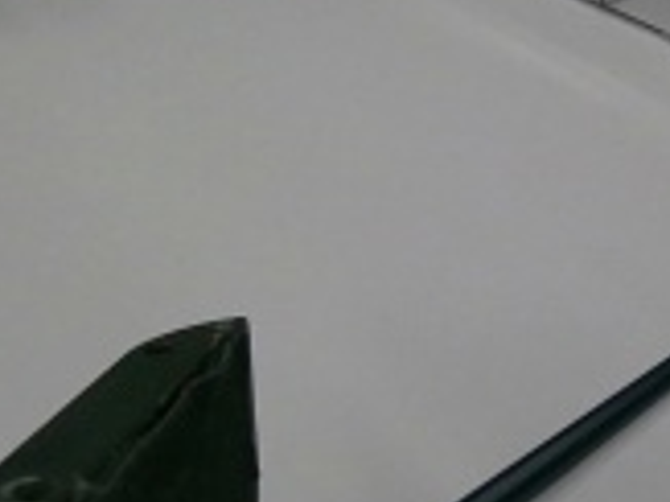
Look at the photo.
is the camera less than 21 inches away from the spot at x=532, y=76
Yep
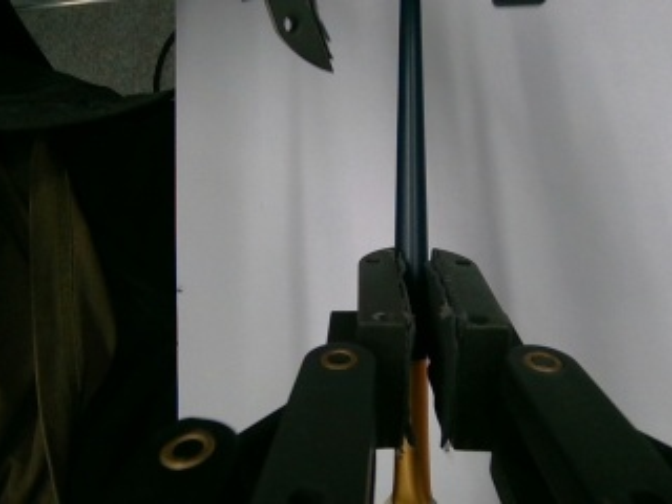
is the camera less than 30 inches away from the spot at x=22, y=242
Yep
